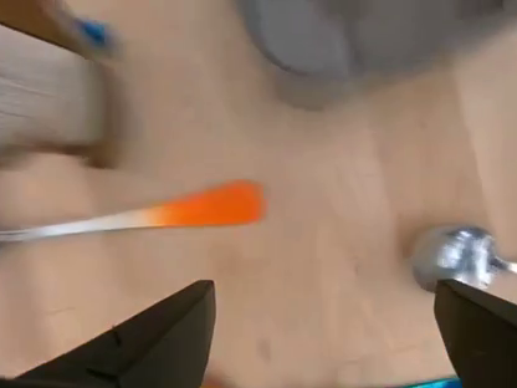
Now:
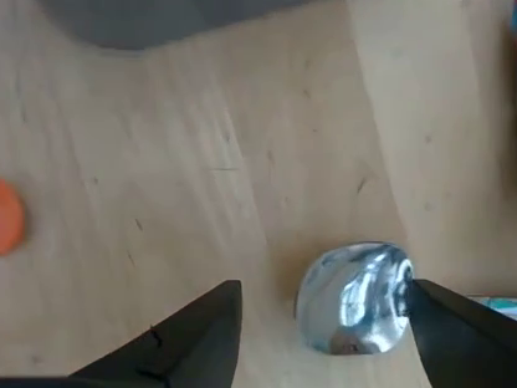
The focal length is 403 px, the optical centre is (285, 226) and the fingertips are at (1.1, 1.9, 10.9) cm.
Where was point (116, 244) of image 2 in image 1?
[305, 220]
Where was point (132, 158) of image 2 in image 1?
[314, 170]
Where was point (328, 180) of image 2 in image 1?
[435, 182]
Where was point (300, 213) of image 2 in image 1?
[415, 202]
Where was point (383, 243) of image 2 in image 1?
[470, 224]
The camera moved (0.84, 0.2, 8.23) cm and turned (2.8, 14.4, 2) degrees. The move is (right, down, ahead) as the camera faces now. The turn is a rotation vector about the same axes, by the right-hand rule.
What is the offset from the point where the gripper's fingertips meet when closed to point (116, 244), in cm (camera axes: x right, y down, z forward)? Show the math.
Match in image 1: (305, 220)
Lens distortion: small
Corrected for the turn = (305, 220) rotated by (-2.8, -14.4, -2) degrees = (203, 241)
Parallax in x = 203 − 116 = 87 px
Pixels from centre = 203 − 285 = -82 px
Depth = (focal length × move right − pixels from centre × move ahead) ÷ parallax = (403 × 0.84 − (-82) × 8.23) ÷ 87 = (338.52 − (-674.86)) ÷ 87 = 1013.38 ÷ 87 = 11.6 cm
Right of the camera = (x − centre x) × depth ÷ focal length = (116 − 285) × 11.6 ÷ 403 = -4.9 cm
Down from the camera = (y − centre y) × depth ÷ focal length = (244 − 226) × 11.6 ÷ 403 = 0.5 cm
From the fingertips = (right, down, depth) − fingertips = (-4.9, 0.5, 11.6) − (1.1, 1.9, 10.9) = (-6.0, -1.4, 0.7) cm
Between the fingers? no
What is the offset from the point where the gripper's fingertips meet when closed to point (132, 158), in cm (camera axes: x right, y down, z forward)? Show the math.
Match in image 1: (314, 170)
Lens distortion: small
Corrected for the turn = (314, 170) rotated by (-2.8, -14.4, -2) degrees = (210, 190)
Parallax in x = 210 − 132 = 78 px
Pixels from centre = 210 − 285 = -75 px
Depth = (focal length × move right − pixels from centre × move ahead) ÷ parallax = (403 × 0.84 − (-75) × 8.23) ÷ 78 = (338.52 − (-617.25)) ÷ 78 = 955.77 ÷ 78 = 12.3 cm
Right of the camera = (x − centre x) × depth ÷ focal length = (132 − 285) × 12.3 ÷ 403 = -4.7 cm
Down from the camera = (y − centre y) × depth ÷ focal length = (158 − 226) × 12.3 ÷ 403 = -2.1 cm
From the fingertips = (right, down, depth) − fingertips = (-4.7, -2.1, 12.3) − (1.1, 1.9, 10.9) = (-5.8, -4.0, 1.4) cm
Between the fingers? no
